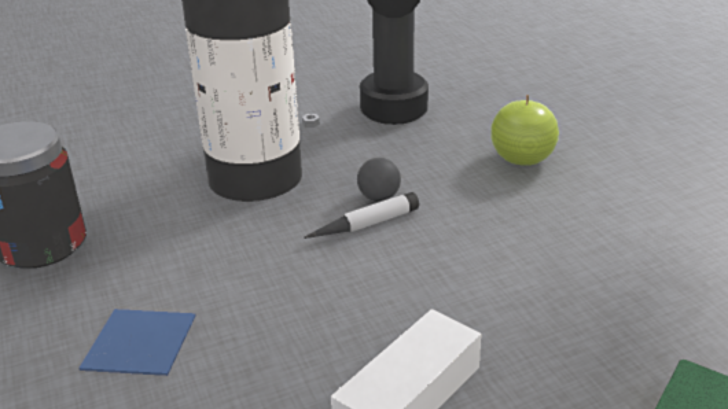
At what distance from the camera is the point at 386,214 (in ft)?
2.331

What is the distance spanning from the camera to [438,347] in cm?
54.0

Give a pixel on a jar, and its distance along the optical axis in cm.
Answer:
[26,194], 63.8 cm

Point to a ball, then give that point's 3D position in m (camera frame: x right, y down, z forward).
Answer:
(378,179), at (0.013, -0.023, 0.720)

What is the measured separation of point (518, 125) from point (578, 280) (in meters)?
0.178

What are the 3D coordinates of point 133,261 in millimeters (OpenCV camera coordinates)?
(-185, 45, 683)

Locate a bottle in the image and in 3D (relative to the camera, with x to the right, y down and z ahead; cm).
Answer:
[238,25], at (-10.0, -14.4, 66.1)

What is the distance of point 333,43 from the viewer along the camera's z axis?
1.066 m

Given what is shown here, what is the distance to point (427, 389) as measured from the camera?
0.514 meters

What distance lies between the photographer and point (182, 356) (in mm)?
588

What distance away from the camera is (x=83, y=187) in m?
0.782

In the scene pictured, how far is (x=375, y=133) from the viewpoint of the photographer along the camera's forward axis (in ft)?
2.805

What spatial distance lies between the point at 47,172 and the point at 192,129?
244 millimetres

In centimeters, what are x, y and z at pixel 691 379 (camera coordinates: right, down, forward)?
(20.7, 11.1, 50.9)

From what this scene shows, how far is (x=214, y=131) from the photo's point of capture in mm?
721
